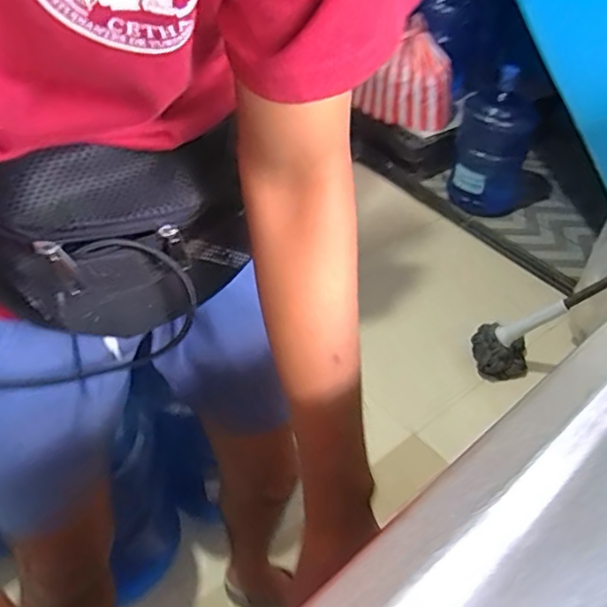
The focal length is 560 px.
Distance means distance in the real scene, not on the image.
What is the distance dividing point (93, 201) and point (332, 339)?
16.8 cm

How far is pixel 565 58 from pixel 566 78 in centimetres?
5.5

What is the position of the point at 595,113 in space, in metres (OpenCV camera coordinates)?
(0.766, -0.490, 1.432)

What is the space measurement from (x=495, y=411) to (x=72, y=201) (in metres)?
1.282

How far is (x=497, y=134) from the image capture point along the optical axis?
1.780 meters

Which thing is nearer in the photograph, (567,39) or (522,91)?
(567,39)

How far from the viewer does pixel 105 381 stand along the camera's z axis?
49.9 cm

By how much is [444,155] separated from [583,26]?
690 millimetres

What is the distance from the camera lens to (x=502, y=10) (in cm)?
213.7

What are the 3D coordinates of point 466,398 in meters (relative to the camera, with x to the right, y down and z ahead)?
(0.448, 0.266, 1.475)

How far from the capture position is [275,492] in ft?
2.232

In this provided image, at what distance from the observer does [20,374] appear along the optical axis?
467 mm

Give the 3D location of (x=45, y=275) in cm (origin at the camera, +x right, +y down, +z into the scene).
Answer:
(-15.4, -1.4, 36.8)

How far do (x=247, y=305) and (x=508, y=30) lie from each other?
6.711 feet

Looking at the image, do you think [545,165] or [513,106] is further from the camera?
[545,165]

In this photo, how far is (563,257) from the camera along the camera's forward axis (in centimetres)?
174.2

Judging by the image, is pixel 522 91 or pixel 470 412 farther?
pixel 522 91

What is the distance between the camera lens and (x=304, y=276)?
359mm

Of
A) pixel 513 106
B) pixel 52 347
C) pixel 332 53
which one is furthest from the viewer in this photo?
pixel 513 106

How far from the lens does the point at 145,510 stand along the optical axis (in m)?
0.912

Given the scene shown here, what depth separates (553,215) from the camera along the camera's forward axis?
1908mm

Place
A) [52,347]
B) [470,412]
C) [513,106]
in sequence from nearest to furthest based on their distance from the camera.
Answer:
[52,347] → [470,412] → [513,106]

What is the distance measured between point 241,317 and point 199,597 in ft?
2.295
